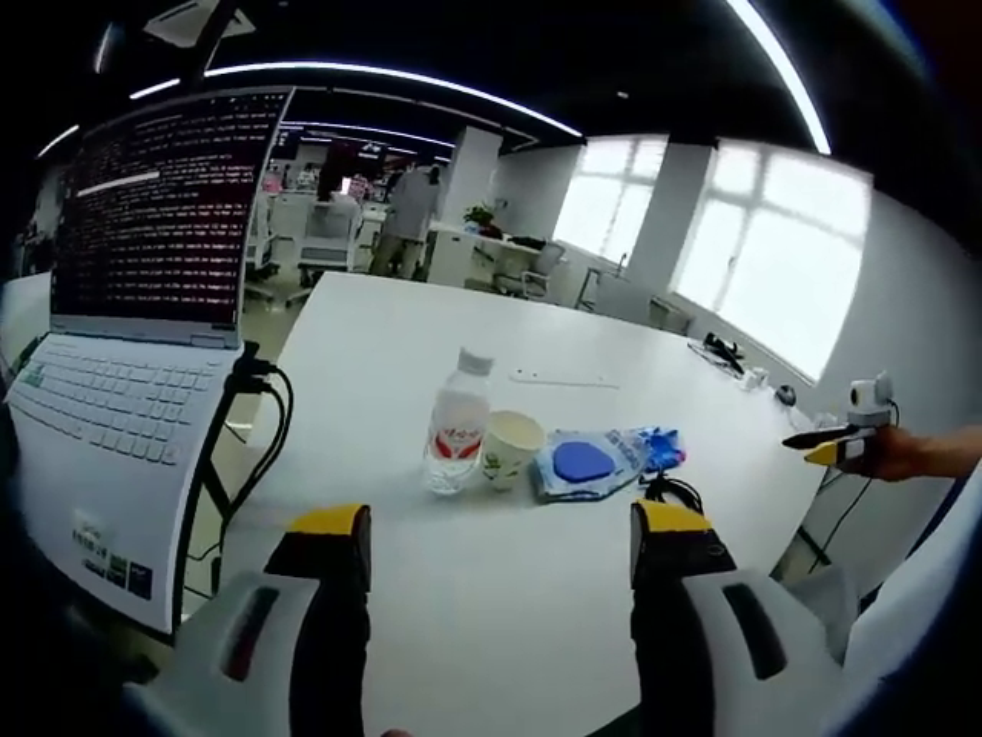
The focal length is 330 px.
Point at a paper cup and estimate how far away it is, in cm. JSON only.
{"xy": [511, 449], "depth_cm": 34.4}
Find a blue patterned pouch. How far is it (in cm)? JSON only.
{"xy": [657, 449], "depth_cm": 54.7}
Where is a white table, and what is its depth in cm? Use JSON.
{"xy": [507, 584], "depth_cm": 26.9}
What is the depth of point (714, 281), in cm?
245.3
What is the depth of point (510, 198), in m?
5.925
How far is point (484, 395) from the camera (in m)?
0.311
